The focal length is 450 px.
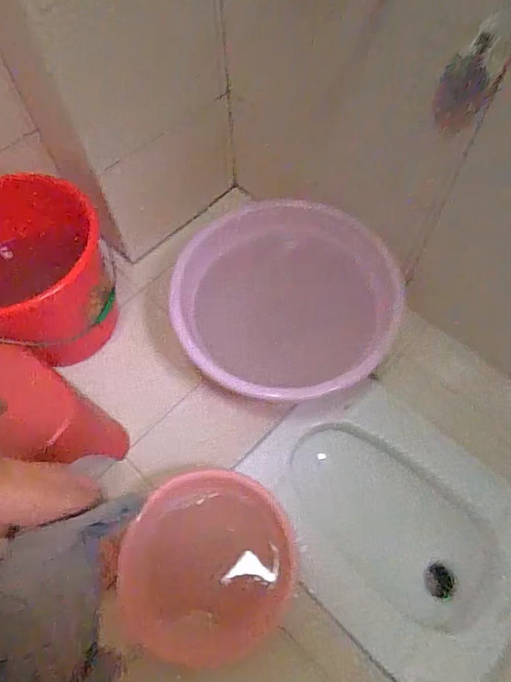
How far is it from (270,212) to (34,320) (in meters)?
0.52

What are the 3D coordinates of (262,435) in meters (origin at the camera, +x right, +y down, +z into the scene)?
(0.014, 0.204, 0.973)

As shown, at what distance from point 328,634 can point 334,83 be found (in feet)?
3.38

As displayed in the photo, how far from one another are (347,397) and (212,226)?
48.3 centimetres

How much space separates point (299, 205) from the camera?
3.141 ft

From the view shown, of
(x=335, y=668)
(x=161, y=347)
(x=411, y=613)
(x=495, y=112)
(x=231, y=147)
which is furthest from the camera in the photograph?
(x=231, y=147)

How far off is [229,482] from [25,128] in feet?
2.63

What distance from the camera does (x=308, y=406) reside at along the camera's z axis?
38.18 inches

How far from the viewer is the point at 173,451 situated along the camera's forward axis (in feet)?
3.19

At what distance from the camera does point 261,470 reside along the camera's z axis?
97.1 cm

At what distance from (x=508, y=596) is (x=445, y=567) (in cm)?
11.4

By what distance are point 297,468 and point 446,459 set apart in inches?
12.30

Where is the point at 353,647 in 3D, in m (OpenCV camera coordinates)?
(0.166, 0.517, 0.760)

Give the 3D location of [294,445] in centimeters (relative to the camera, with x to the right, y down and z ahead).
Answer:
(8.4, 22.8, 97.9)

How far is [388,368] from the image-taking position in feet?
3.26

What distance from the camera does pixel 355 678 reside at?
769 mm

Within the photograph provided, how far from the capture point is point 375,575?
0.94 m

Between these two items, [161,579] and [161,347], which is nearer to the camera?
[161,579]

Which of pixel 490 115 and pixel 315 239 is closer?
pixel 490 115

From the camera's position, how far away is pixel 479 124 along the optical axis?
70.8 cm

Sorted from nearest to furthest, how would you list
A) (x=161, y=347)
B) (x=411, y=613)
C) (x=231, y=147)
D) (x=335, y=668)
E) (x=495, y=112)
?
(x=495, y=112), (x=335, y=668), (x=411, y=613), (x=161, y=347), (x=231, y=147)

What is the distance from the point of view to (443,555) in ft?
3.01

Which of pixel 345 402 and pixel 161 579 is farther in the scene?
pixel 345 402
